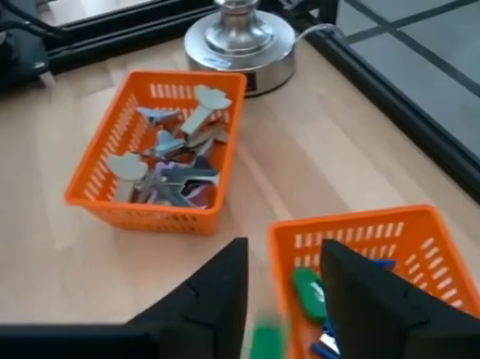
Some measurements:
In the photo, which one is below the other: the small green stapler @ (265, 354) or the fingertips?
the small green stapler @ (265, 354)
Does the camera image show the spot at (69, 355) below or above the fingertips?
below
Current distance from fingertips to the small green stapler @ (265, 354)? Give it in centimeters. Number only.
14.6
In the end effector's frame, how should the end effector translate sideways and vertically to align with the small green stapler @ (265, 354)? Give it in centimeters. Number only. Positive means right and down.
[-0.4, 12.1]
